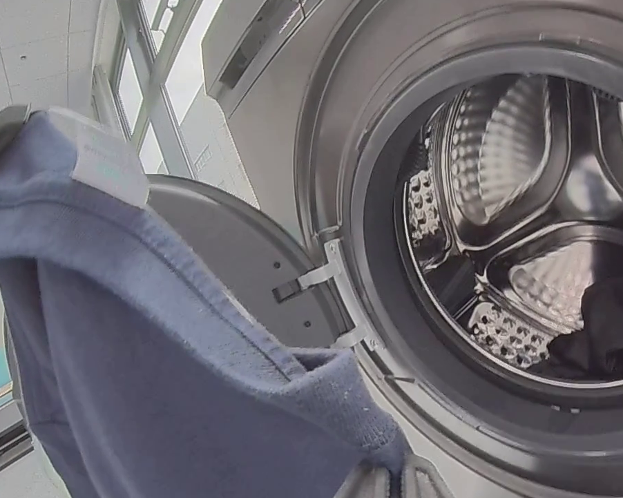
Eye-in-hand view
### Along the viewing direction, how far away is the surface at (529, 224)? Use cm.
46.1 cm

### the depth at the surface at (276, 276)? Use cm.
35.6 cm

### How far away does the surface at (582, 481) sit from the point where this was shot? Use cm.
21.3 cm

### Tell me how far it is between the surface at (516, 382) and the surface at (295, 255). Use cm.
26.2 cm

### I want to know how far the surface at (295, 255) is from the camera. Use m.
0.364 m

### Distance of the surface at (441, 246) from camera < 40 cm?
no

